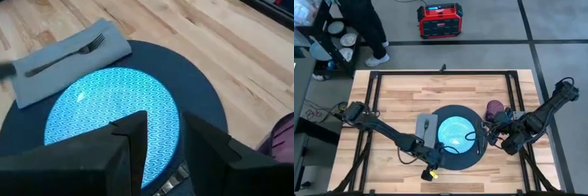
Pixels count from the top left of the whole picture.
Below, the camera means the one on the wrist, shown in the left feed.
fingertips to the fork at pixel (84, 50), forward component along the gripper's pointing direction only?

34.6 cm

Is the fork at pixel (84, 50) on the left or right of the gripper as seen in the photo?

left

